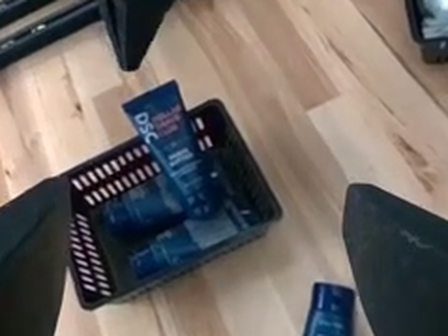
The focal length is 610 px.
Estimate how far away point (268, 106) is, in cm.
52.7
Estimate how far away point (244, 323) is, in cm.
44.1
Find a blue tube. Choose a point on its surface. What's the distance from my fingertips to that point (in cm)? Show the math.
Where the fingertips would meet: at (210, 220), depth ≈ 11.0 cm
Blue tube: at (156, 111), depth ≈ 44.4 cm
Forward = object depth − fingertip depth = 44.4 − 11.0 = 33.4 cm
Right of the fingertips ≈ -0.8 cm
Down from the fingertips ≈ -2.1 cm
Straight-line distance = √(forward² + right² + down²) = √(33.4² + (-0.8)² + (-2.1)²) = 33.5 cm
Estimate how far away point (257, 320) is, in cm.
44.0
